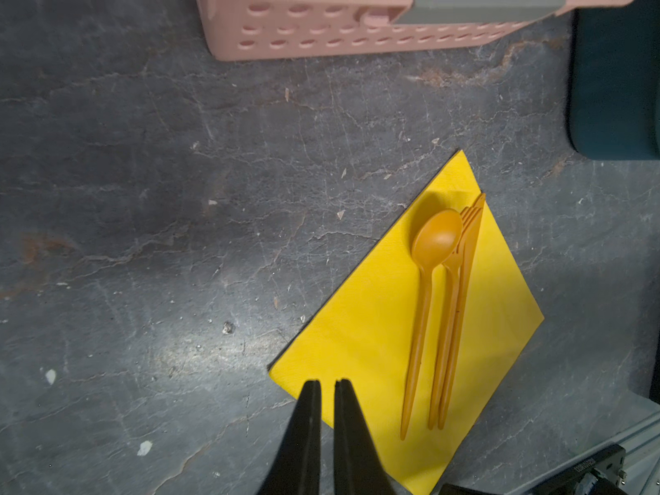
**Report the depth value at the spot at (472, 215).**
21.7 centimeters

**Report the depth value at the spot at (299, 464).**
6.2 centimeters

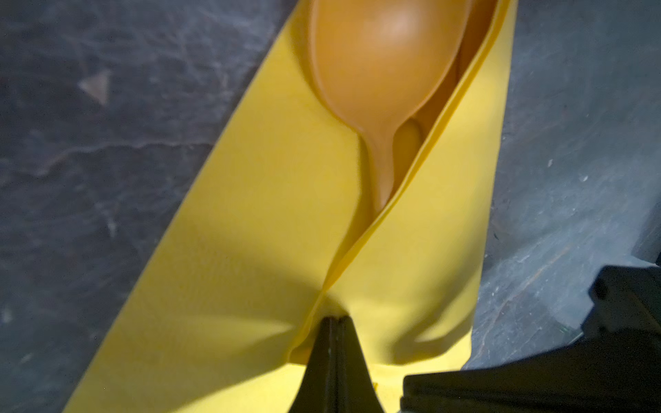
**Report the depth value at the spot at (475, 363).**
17.7 centimeters

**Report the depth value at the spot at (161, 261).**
6.2 centimeters

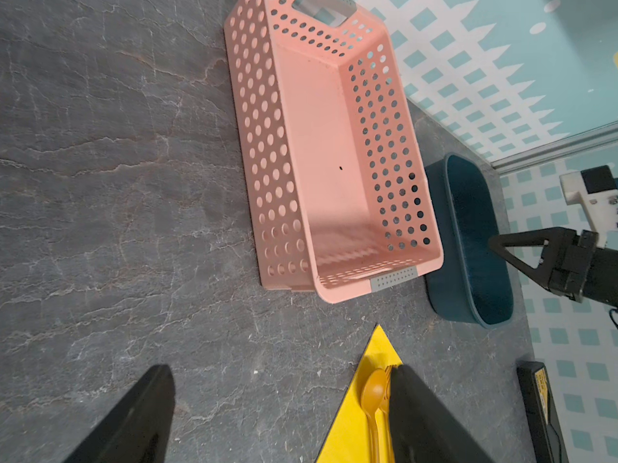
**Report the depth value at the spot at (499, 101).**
68.6 centimeters

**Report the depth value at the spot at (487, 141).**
82.6 centimeters

